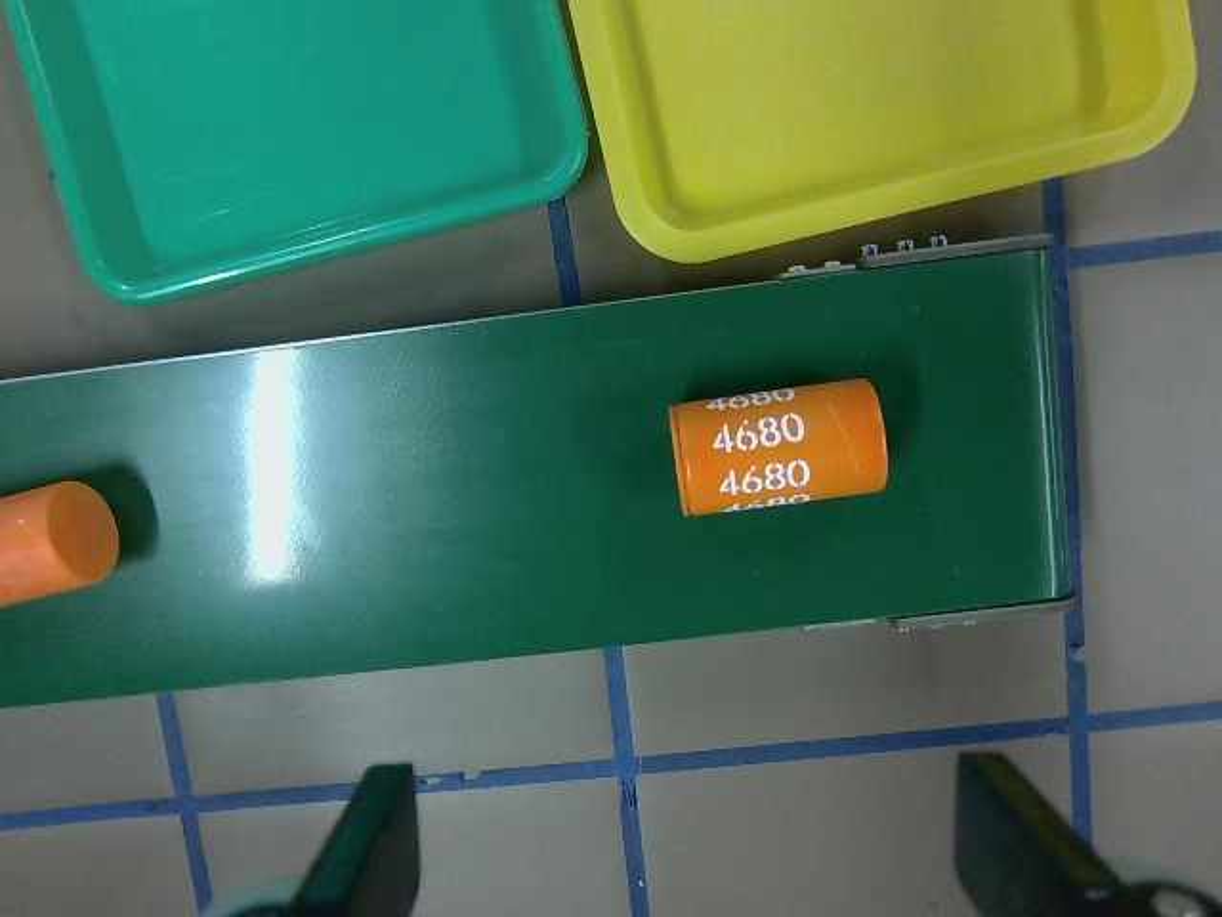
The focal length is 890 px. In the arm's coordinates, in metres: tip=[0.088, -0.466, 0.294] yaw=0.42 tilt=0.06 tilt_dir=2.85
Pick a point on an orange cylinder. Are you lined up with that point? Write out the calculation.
Orange cylinder: pixel (783, 447)
Where the gripper would land: (669, 553)
Gap right in the picture ≈ 0.046 m
Gap up in the picture ≈ 0.047 m
Picture right, in the arm's axes = (cos(yaw), sin(yaw)) = (cos(0.42), sin(0.42)) = (0.913, 0.408)
Picture up, in the arm's axes = (-sin(yaw), cos(yaw)) = (-0.408, 0.913)
Move = gap right × picture right + gap up × picture up = 0.046 × (0.913, 0.408) + 0.047 × (-0.408, 0.913) = (0.023, 0.062) m
Goal = tip + move = (0.088, -0.466) + (0.023, 0.062) = (0.111, -0.404) m
Length of the move = √(0.023² + 0.062²) = 0.066 m
Lined up (within 0.02 m)? 0.066 ≥ 0.02, so no
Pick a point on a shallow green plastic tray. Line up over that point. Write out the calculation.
Shallow green plastic tray: pixel (235, 138)
Where the gripper would land: (669, 553)
Gap right in the picture ≈ -0.208 m
Gap up in the picture ≈ 0.200 m
Picture right, in the arm's axes = (cos(yaw), sin(yaw)) = (cos(0.42), sin(0.42)) = (0.913, 0.408)
Picture up, in the arm's axes = (-sin(yaw), cos(yaw)) = (-0.408, 0.913)
Move = gap right × picture right + gap up × picture up = -0.208 × (0.913, 0.408) + 0.200 × (-0.408, 0.913) = (-0.272, 0.098) m
Goal = tip + move = (0.088, -0.466) + (-0.272, 0.098) = (-0.184, -0.368) m
Length of the move = √((-0.272)² + 0.098²) = 0.289 m
Lined up before the move (within 0.02 m)? 0.289 ≥ 0.02, so no
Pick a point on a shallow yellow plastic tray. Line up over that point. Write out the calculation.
Shallow yellow plastic tray: pixel (760, 123)
Where the gripper would land: (669, 553)
Gap right in the picture ≈ 0.048 m
Gap up in the picture ≈ 0.198 m
Picture right, in the arm's axes = (cos(yaw), sin(yaw)) = (cos(0.42), sin(0.42)) = (0.913, 0.408)
Picture up, in the arm's axes = (-sin(yaw), cos(yaw)) = (-0.408, 0.913)
Move = gap right × picture right + gap up × picture up = 0.048 × (0.913, 0.408) + 0.198 × (-0.408, 0.913) = (-0.037, 0.200) m
Goal = tip + move = (0.088, -0.466) + (-0.037, 0.200) = (0.051, -0.266) m
Length of the move = √((-0.037)² + 0.200²) = 0.203 m
Lined up before the move (within 0.02 m)? 0.203 ≥ 0.02, so no
